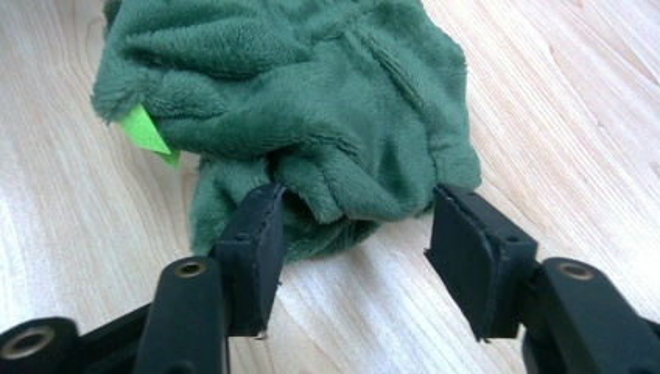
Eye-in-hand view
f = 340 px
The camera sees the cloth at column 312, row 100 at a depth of 10.2 cm.
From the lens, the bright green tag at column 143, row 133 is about 10.1 cm away.
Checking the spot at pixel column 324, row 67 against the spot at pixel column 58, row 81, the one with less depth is the spot at pixel column 324, row 67.
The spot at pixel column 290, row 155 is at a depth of 10.5 cm.
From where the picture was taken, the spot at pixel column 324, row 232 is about 12.1 cm away.
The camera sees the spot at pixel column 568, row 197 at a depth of 17.5 cm.
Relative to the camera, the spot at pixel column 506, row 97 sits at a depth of 19.3 cm.
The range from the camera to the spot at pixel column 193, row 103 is 10.3 cm.
